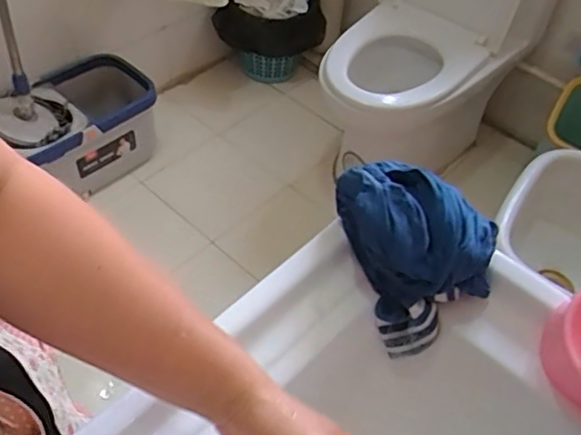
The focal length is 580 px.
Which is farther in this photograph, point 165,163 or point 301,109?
point 301,109

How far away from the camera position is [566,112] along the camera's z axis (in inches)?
67.35

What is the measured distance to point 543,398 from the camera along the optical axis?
505 millimetres

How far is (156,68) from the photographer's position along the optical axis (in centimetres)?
201.6

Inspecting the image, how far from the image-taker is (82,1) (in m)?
1.552

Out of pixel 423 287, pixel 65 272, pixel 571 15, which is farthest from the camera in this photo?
pixel 571 15

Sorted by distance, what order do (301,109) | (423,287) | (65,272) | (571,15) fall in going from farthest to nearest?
(301,109)
(571,15)
(423,287)
(65,272)

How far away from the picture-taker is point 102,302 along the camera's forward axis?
0.342m

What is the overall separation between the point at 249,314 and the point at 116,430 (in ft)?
0.468

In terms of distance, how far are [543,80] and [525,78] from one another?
58 mm

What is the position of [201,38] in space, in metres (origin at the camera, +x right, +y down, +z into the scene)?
(-0.300, -0.599, 1.955)

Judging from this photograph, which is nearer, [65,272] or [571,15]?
[65,272]

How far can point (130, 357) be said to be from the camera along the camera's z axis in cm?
35.1

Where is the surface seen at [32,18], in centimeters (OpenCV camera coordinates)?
(-69.3, -53.5, 156.7)

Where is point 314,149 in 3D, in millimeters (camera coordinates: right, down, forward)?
(80, -227, 1935)

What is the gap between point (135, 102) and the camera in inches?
62.22

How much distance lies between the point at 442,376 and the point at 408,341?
44 mm

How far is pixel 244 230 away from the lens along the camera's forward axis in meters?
1.640

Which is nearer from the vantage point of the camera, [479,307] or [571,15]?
[479,307]

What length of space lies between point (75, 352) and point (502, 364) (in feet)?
1.217

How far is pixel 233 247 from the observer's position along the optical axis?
161.2 centimetres

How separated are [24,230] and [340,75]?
3.828 feet

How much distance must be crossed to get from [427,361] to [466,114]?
1.333 m
